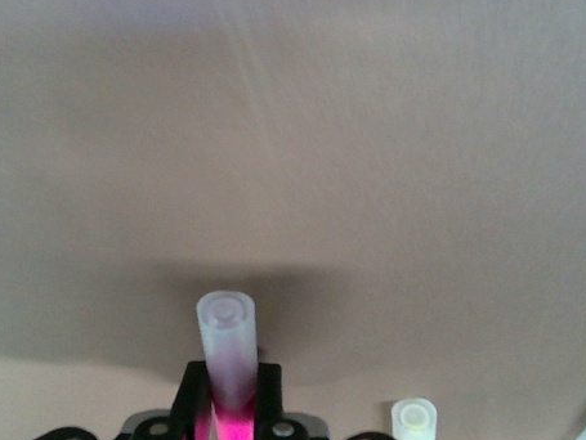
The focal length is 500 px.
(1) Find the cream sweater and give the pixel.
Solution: I can't tell, because I don't see any cream sweater.
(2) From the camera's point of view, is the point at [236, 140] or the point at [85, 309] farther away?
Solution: Between the point at [85, 309] and the point at [236, 140], the more distant from the lens is the point at [85, 309].
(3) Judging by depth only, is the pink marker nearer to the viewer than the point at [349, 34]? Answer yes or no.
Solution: No.
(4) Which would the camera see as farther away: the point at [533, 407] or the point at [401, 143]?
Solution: In this photo, of the point at [533, 407] and the point at [401, 143], the more distant one is the point at [533, 407].
